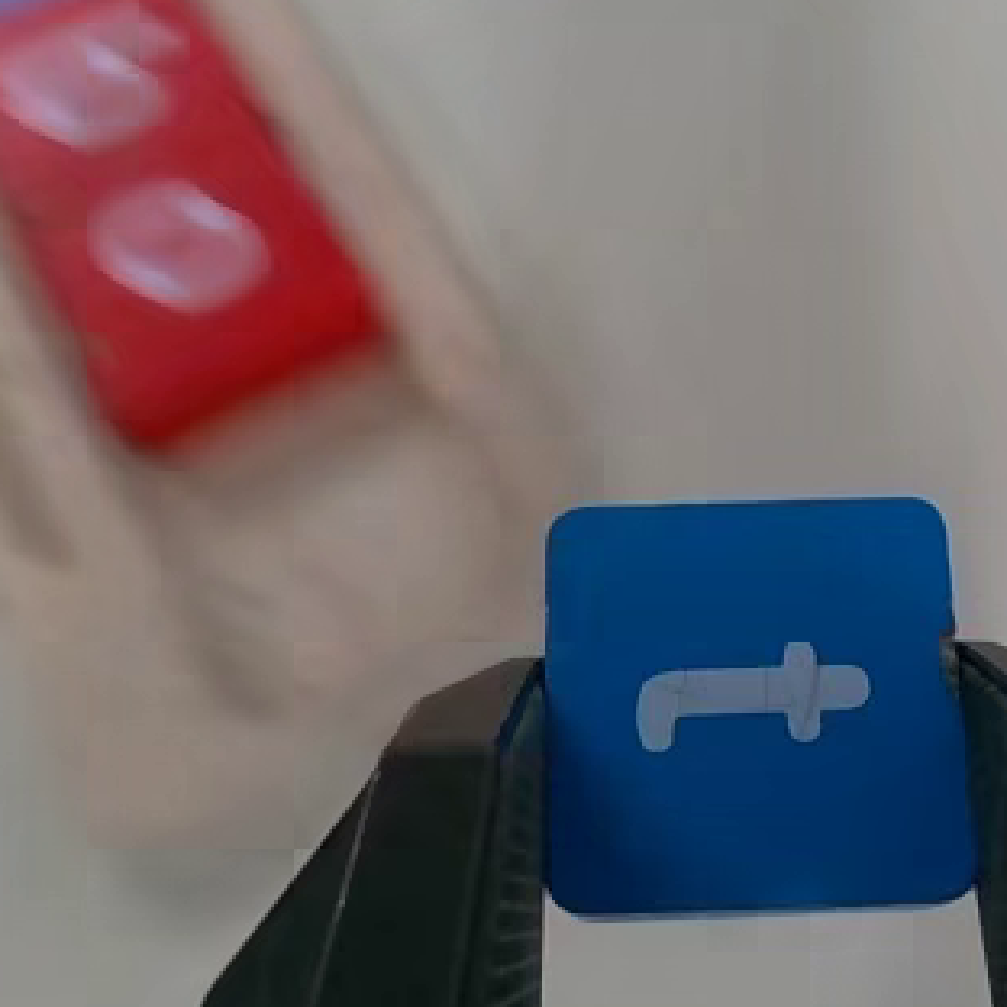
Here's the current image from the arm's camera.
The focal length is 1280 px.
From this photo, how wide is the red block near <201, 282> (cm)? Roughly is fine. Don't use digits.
Three centimetres
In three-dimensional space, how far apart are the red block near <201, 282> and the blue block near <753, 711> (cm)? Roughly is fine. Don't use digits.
Ten centimetres
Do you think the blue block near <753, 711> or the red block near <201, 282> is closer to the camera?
The blue block
